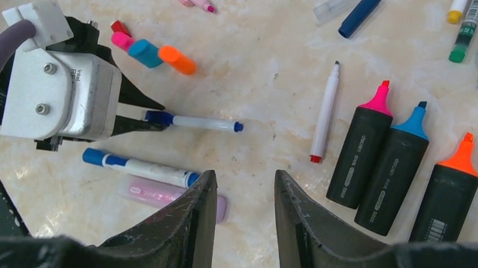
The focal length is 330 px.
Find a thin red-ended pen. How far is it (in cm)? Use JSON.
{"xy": [324, 111], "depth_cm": 26.4}
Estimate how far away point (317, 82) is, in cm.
28.1
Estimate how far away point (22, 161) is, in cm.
40.3
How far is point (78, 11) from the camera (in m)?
0.432
